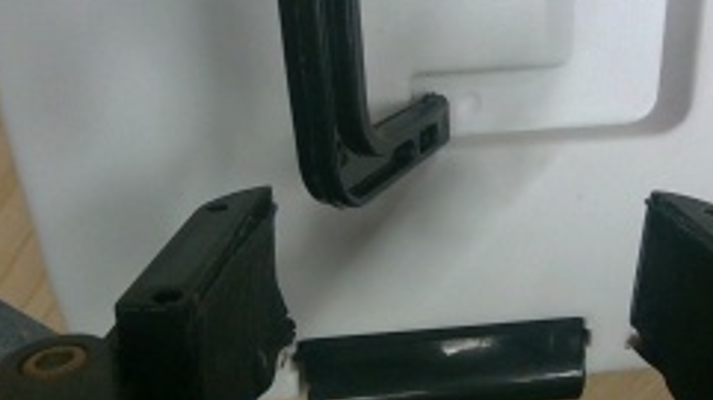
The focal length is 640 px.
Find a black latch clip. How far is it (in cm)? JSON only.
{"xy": [448, 368], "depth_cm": 14.9}
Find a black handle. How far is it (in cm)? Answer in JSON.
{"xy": [326, 54], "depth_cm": 8.6}
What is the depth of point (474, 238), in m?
0.14
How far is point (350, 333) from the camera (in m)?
0.15
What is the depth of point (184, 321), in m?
0.07
